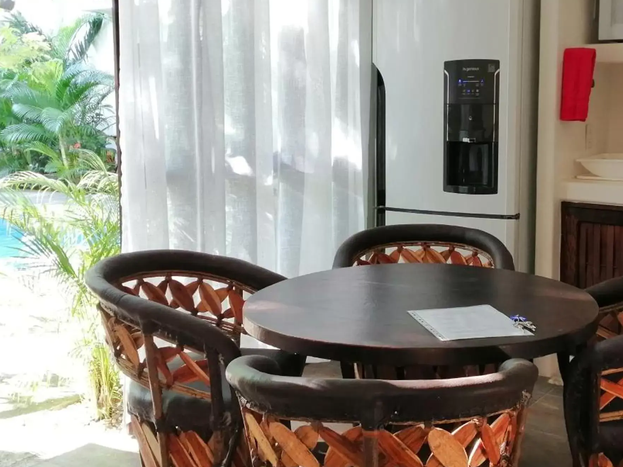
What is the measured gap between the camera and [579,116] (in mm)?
3447

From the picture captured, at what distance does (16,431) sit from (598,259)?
7.94 ft

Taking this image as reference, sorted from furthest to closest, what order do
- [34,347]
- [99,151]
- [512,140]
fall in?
1. [99,151]
2. [34,347]
3. [512,140]

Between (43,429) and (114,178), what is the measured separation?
975mm

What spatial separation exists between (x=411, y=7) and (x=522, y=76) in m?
0.58

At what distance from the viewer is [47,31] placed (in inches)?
236

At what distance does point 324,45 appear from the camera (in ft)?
11.8

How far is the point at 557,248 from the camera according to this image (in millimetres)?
3604

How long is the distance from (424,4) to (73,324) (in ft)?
6.40

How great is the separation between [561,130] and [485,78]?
405 mm

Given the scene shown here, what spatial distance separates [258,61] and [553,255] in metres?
1.51

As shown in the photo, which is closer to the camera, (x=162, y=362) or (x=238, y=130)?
(x=162, y=362)

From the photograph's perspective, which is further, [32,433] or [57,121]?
[57,121]

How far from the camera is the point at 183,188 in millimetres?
3102

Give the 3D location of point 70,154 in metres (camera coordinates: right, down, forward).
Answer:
(-1.52, -0.51, 5.49)

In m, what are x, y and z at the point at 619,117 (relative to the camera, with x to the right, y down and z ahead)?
(1.52, -0.57, 3.99)

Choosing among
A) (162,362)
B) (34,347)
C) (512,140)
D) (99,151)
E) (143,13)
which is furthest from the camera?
(99,151)

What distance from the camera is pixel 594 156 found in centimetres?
382

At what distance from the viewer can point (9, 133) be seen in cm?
625

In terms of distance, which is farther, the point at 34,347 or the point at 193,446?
the point at 34,347

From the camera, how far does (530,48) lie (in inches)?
139

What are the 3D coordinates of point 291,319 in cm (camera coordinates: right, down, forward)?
(-4, 20, 199)

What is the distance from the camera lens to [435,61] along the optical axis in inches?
141
